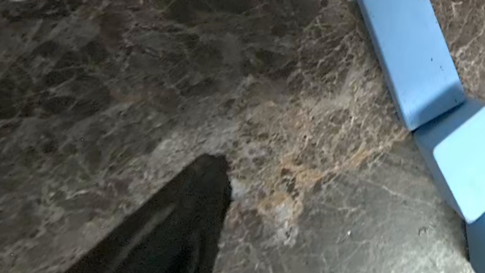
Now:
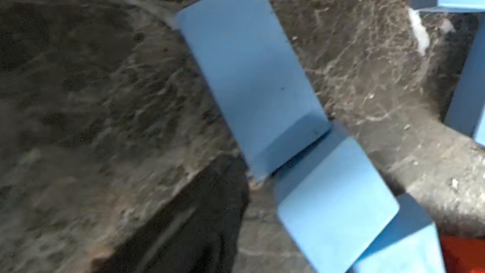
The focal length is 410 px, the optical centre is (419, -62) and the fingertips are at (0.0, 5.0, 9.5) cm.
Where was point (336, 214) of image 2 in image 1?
[477, 164]
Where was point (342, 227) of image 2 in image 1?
[481, 176]
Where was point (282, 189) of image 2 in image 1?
[428, 140]
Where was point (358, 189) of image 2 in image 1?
out of view
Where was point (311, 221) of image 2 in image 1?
[457, 165]
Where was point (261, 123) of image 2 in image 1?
[416, 84]
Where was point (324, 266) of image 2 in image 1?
[466, 205]
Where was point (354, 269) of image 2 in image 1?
out of view
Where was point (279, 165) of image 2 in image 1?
[422, 122]
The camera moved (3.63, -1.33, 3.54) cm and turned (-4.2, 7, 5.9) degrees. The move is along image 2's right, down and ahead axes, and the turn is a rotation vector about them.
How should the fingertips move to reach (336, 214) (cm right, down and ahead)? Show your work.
Same point in image 1: (477, 164)
Lens distortion: small
Without the rotation = (477, 164) rotated by (4.2, -7, -5.9) degrees = (446, 120)
Parallax in x = 446 - 336 = 110 px
Pixels from centre = 446 - 419 = 27 px
Depth = (focal length × move right - pixels from centre × move ahead) / parallax = (410 × 3.63 - 27 × 3.54) / 110 = (1488.3 - 95.58) / 110 = 1392.72 / 110 = 12.7 cm
Right of the camera ≈ -2.5 cm
Down from the camera ≈ 8.1 cm
From the fingertips = (right, down, depth) - fingertips = (-2.5, 8.1, 12.7) - (0.0, 5.0, 9.5) = (-2.5, 3.1, 3.2) cm
Between the fingers? no
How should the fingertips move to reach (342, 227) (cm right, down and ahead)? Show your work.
Same point in image 1: (481, 176)
Lens distortion: small
Without the rotation = (481, 176) rotated by (4.2, -7, -5.9) degrees = (450, 130)
Parallax in x = 450 - 342 = 108 px
Pixels from centre = 450 - 419 = 31 px
Depth = (focal length × move right - pixels from centre × move ahead) / parallax = (410 × 3.63 - 31 × 3.54) / 108 = (1488.3 - 109.74) / 108 = 1378.56 / 108 = 12.8 cm
Right of the camera ≈ -2.4 cm
Down from the camera ≈ 8.5 cm
From the fingertips = (right, down, depth) - fingertips = (-2.4, 8.5, 12.8) - (0.0, 5.0, 9.5) = (-2.4, 3.5, 3.3) cm
Between the fingers? no
